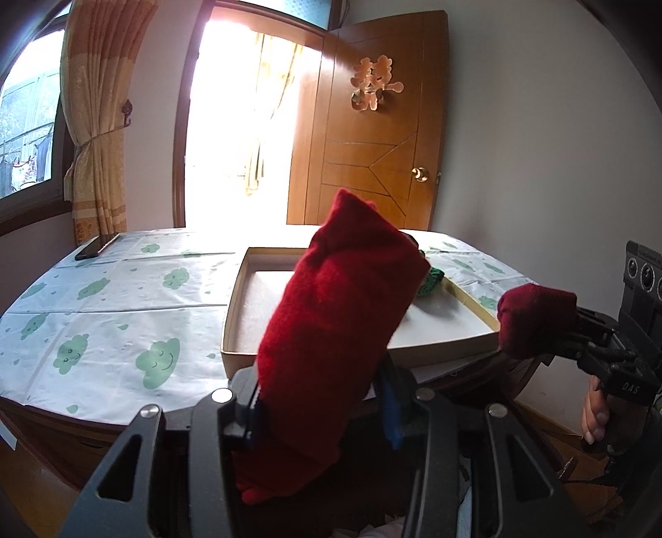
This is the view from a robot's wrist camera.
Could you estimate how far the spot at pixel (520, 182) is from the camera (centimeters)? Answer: 71.2 cm.
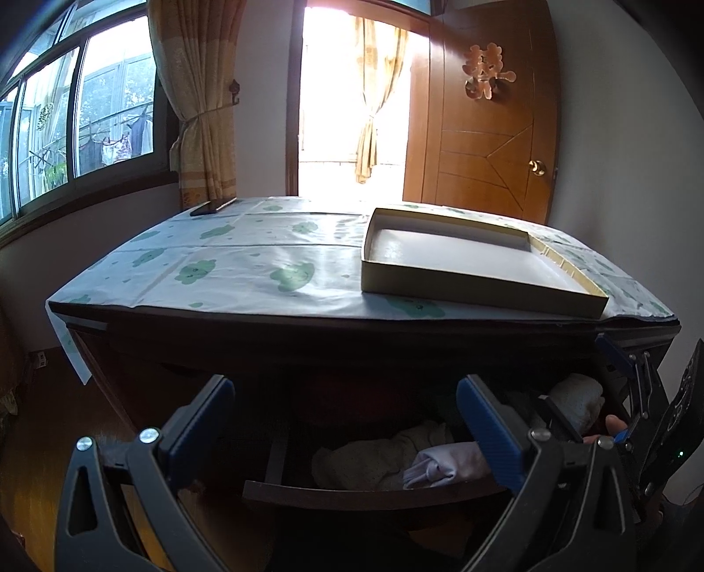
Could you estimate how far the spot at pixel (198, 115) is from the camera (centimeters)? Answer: 75.1 cm.
